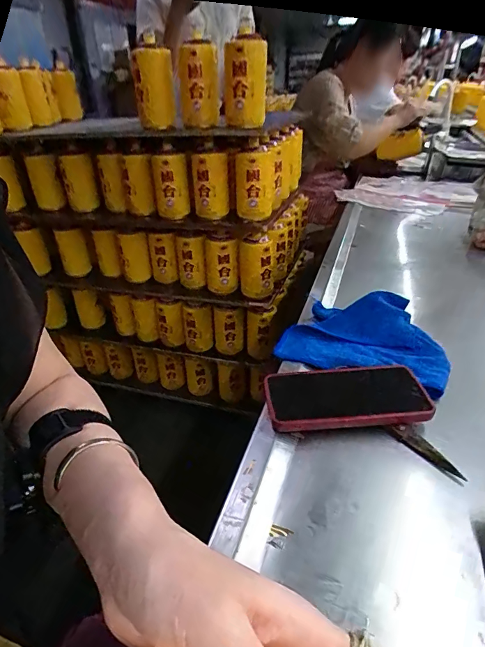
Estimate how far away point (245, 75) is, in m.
0.766
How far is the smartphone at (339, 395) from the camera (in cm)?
44.0
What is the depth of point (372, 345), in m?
0.518
